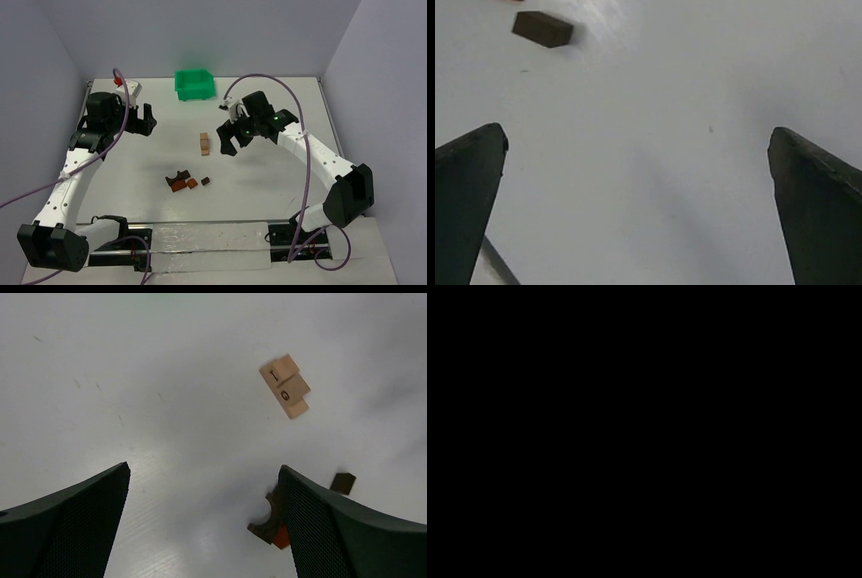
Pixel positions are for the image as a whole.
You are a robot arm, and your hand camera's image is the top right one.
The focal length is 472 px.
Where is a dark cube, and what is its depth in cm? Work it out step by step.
Location: (543, 28)
Opposite edges: (516, 20), (570, 38)
Apparent size = sqrt((570 - 516)^2 + (38 - 20)^2) = 57 px
Actual size ≈ 3.7 cm
Distance from the camera = focal length * actual size / apparent size = 472 * 3.7 / 57 = 30.6 cm
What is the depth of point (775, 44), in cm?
29.6
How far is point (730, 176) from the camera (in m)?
0.32
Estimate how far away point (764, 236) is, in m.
0.32
